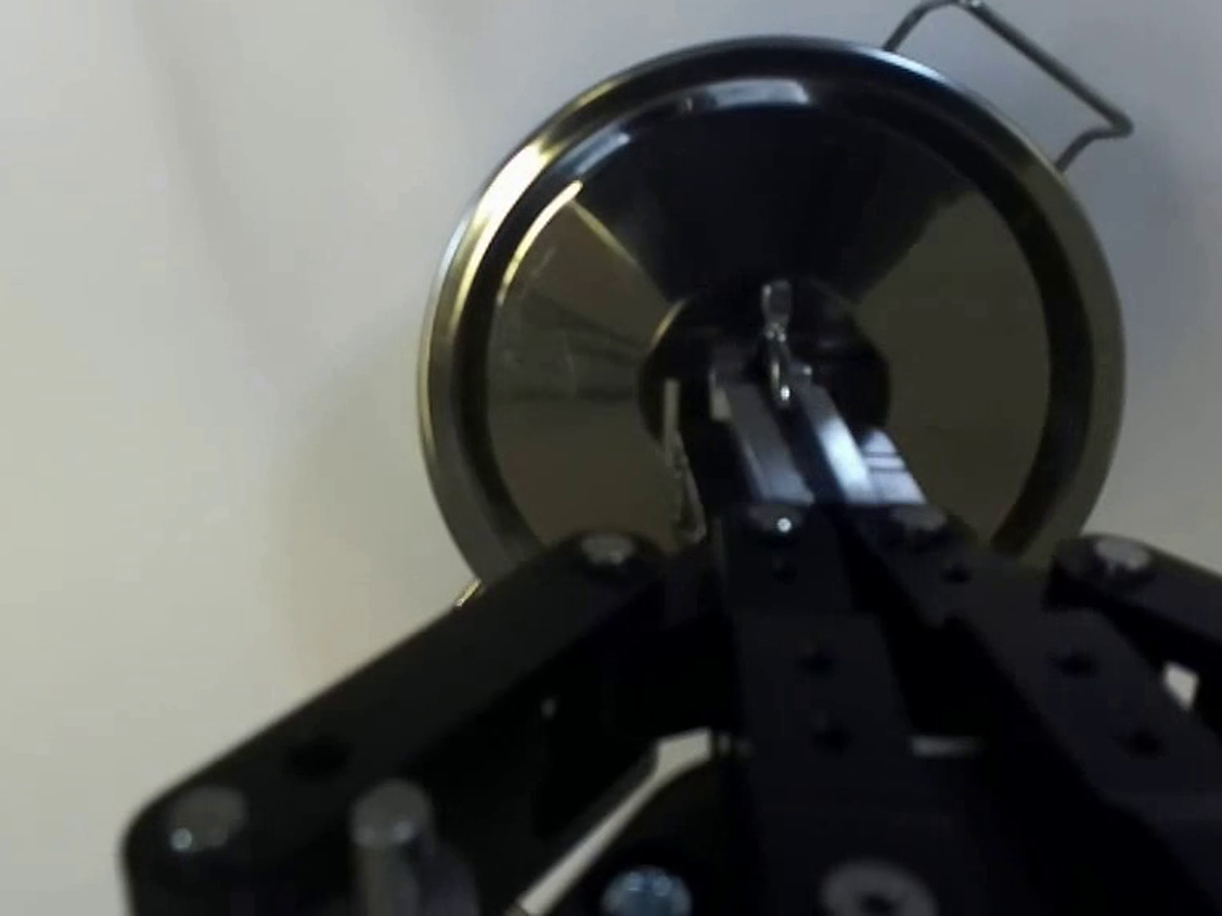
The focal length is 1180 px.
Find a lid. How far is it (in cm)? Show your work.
Position in the image: (763, 161)
Edge pixels: (429, 318), (1111, 283)
Span in the image = sqrt((1111 - 429)^2 + (318 - 283)^2) = 683 px
Physical span ≈ 10.1 cm
Depth = focal length * physical span / span in the image = 1180 * 10.1 / 683 = 17.4 cm
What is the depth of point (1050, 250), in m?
0.172
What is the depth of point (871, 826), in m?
0.078
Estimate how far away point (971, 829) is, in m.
0.087
